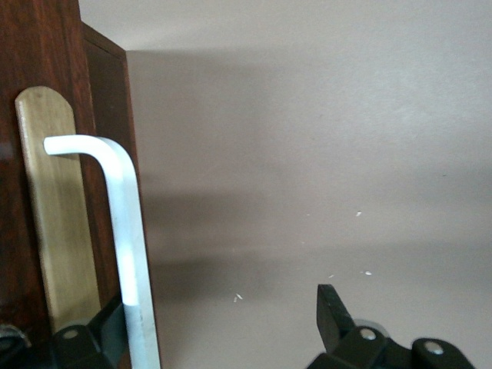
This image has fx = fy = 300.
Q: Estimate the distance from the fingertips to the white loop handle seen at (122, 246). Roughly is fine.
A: Around 7 centimeters, I'd say.
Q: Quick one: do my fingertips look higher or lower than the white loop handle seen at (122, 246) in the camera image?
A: The fingertips are lower in the camera image.
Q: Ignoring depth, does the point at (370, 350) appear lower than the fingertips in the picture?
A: Yes.
